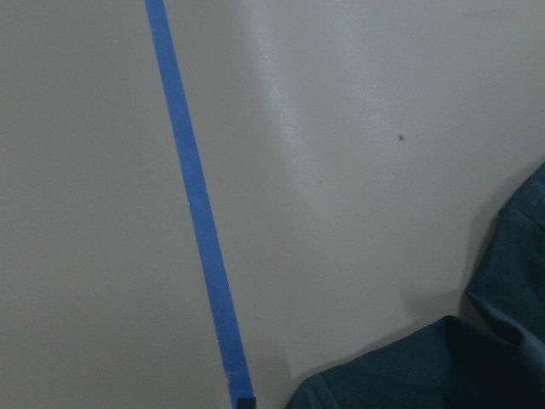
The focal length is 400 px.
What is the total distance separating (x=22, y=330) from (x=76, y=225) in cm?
4.7

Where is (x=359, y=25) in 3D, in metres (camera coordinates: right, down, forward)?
(0.054, -0.113, 0.248)

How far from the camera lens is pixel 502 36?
27.3 cm

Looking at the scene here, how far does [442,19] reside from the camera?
265mm

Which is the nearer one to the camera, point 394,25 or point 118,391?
point 118,391

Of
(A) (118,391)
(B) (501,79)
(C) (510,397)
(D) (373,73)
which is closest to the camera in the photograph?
(A) (118,391)

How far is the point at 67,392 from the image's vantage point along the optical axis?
0.518ft

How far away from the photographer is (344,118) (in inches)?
8.83

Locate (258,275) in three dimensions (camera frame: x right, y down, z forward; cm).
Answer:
(-0.7, 3.3, 18.8)

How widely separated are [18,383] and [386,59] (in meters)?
0.25

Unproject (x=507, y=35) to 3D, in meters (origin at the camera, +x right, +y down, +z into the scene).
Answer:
(0.163, -0.119, 0.274)

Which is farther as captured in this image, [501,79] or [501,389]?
[501,79]

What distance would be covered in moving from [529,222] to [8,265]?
0.863 feet

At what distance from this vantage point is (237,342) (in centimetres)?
17.7

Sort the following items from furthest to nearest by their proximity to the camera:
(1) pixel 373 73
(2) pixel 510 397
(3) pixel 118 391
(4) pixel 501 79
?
(4) pixel 501 79 → (1) pixel 373 73 → (2) pixel 510 397 → (3) pixel 118 391

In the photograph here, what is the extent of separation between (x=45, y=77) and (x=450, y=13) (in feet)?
0.83

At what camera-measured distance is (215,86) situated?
213 millimetres

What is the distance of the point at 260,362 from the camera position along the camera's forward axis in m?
0.18

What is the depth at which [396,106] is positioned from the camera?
23.5cm

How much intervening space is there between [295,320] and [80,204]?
0.11 m

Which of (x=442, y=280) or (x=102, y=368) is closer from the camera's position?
(x=102, y=368)

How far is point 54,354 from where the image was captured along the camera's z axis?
161 mm

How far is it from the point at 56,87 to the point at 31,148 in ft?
0.11
